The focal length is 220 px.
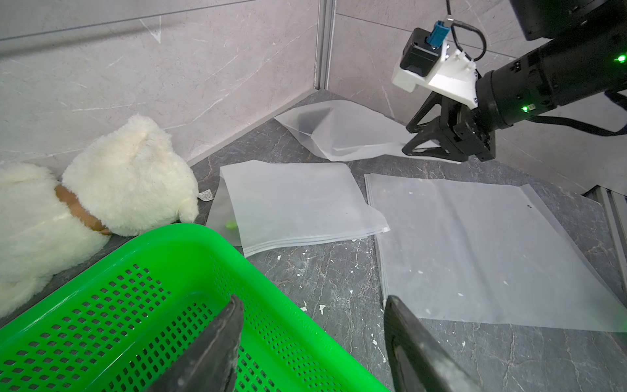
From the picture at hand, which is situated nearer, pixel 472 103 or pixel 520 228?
pixel 472 103

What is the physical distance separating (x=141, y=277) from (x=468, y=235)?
0.475 metres

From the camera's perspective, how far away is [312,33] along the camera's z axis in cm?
60.8

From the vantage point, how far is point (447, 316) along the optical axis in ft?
0.992

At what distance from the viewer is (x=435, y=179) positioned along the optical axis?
0.469 metres

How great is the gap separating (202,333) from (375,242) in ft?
1.057

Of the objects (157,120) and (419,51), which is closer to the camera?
(419,51)

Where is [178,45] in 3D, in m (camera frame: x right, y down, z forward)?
(-0.224, -0.235, 0.357)

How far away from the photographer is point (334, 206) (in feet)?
1.305

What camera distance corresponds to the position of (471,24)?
0.463m

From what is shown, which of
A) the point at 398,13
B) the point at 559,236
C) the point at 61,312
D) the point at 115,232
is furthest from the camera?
the point at 398,13

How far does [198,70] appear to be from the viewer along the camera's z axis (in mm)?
402

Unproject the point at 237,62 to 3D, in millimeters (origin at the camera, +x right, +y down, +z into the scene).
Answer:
(-162, -265, 459)

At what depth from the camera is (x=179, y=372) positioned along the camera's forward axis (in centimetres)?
6.1

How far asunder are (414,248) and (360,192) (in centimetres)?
12.9

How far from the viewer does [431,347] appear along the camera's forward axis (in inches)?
2.86

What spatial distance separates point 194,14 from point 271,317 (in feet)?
1.456

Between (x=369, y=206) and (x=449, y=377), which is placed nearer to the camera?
(x=449, y=377)

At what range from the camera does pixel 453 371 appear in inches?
2.57

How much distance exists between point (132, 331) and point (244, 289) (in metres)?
0.147

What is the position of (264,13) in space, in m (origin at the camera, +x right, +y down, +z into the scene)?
(-0.104, -0.367, 0.459)

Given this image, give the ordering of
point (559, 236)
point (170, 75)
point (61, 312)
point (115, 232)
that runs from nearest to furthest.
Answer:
point (61, 312)
point (115, 232)
point (170, 75)
point (559, 236)

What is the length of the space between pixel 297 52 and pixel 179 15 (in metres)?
0.317
